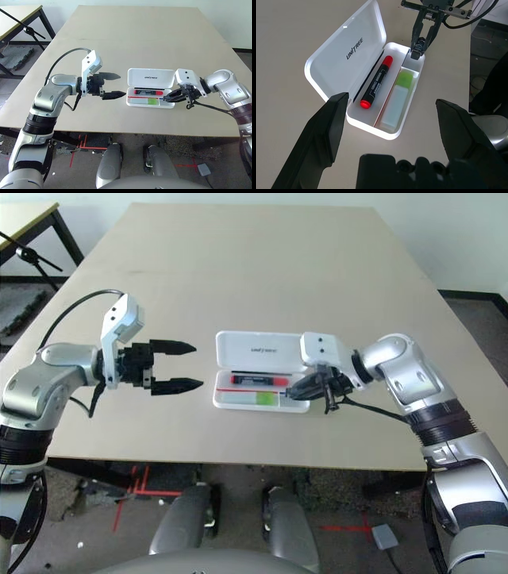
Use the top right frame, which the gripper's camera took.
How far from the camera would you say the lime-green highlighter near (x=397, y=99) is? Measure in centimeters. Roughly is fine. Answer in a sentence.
The distance between the lens and the lime-green highlighter near (x=397, y=99) is 26 centimeters.
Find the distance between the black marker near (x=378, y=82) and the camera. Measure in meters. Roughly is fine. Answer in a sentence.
Seen from the camera, the black marker near (x=378, y=82) lies at a depth of 0.27 meters.
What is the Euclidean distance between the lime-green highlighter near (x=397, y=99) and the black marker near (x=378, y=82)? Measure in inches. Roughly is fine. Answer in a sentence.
The estimated distance from the black marker near (x=378, y=82) to the lime-green highlighter near (x=397, y=99) is 2 inches.
